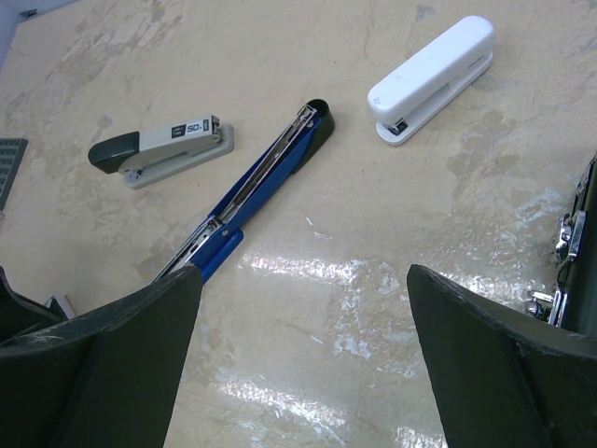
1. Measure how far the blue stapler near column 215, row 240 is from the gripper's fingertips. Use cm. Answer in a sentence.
From the end effector fingertips to the blue stapler near column 215, row 240 it is 19.9 cm.
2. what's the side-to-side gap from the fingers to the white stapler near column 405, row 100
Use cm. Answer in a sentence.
The lateral shift required before the jaws line up with the white stapler near column 405, row 100 is 7.2 cm right.
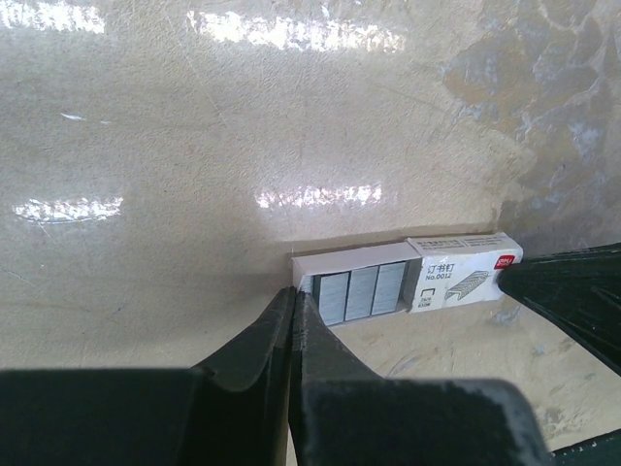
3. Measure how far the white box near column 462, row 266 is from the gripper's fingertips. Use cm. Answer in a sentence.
From the end effector fingertips to the white box near column 462, row 266 it is 7.6 cm.
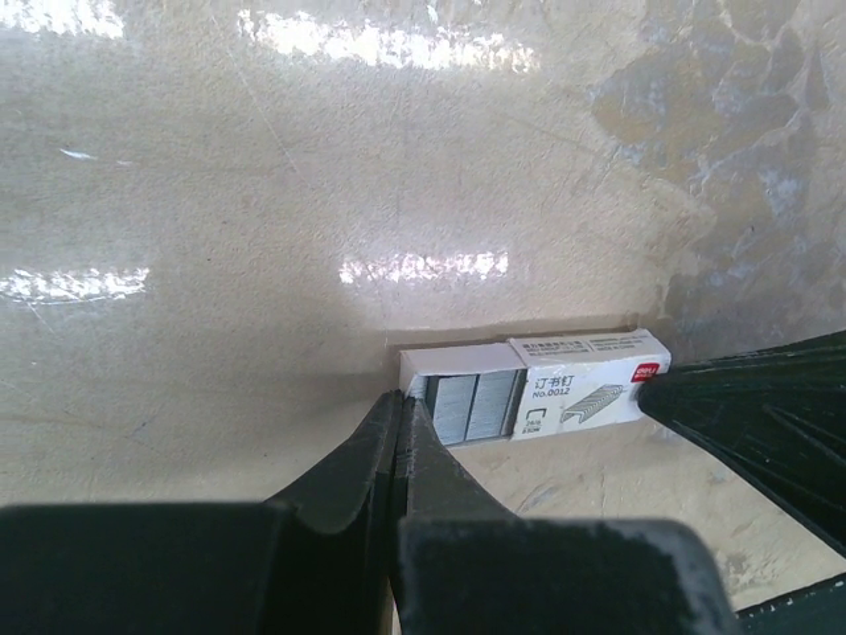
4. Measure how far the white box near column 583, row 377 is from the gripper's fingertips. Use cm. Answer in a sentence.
From the end effector fingertips to the white box near column 583, row 377 it is 5.8 cm.
